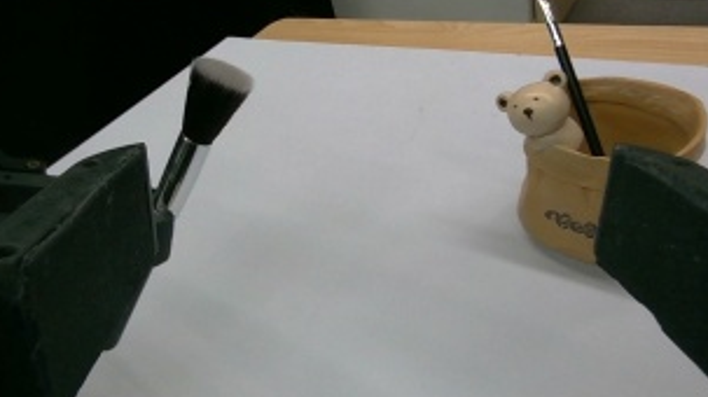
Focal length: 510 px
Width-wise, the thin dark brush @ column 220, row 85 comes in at 18 mm.
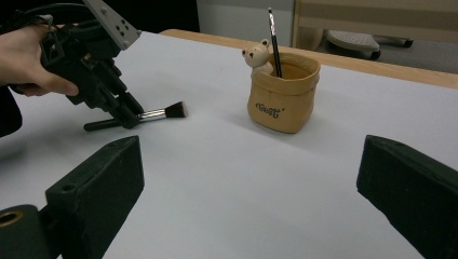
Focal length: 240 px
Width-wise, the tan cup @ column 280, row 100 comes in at 72 mm.
